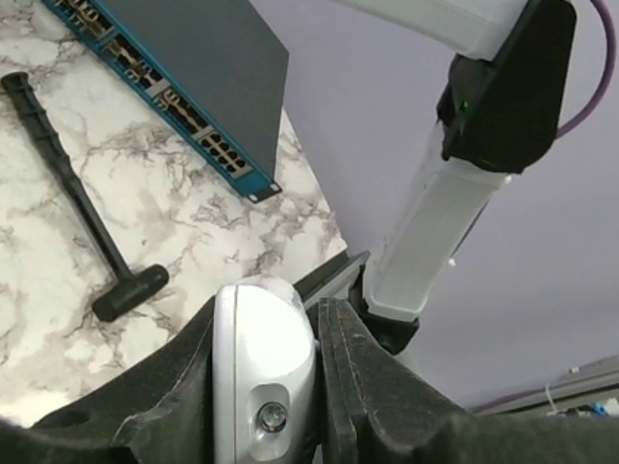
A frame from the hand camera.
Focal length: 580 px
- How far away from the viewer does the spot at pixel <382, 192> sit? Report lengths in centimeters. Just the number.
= 89.0
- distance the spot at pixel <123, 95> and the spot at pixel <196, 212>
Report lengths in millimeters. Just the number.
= 136
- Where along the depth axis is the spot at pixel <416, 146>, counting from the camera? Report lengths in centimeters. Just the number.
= 85.4
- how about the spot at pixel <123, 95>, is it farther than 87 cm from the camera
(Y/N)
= N.
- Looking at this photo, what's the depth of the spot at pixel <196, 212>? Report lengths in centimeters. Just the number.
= 59.4
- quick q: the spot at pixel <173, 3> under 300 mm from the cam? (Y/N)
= N.
